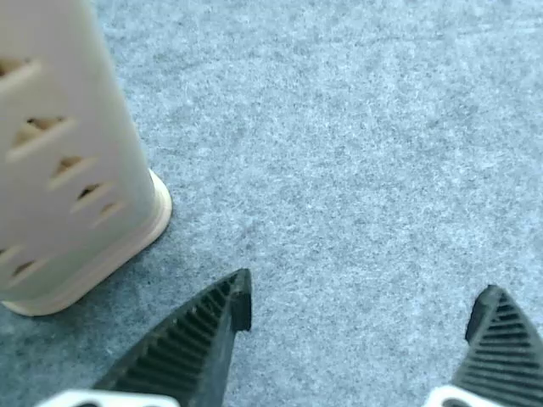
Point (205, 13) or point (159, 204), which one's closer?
point (159, 204)
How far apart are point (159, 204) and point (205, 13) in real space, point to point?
0.102 meters
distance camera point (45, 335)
0.152 meters
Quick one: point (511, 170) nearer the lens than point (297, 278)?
no
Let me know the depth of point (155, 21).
0.191 meters
